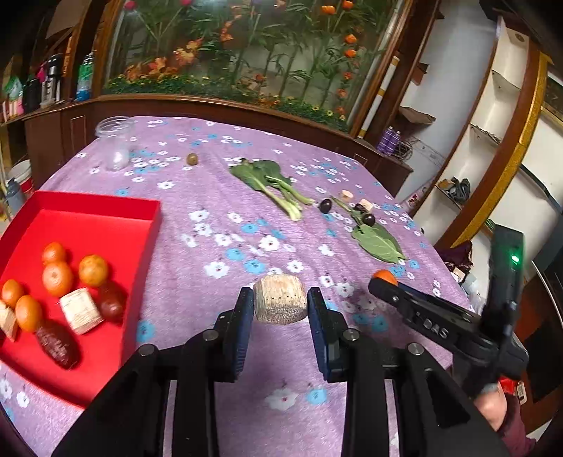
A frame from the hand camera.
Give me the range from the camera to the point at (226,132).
22.2 inches
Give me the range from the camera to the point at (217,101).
41.1 inches
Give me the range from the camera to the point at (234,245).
10.4 inches
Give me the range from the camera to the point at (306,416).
5.5 inches
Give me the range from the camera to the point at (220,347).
3.0 inches
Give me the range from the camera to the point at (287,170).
19.5 inches
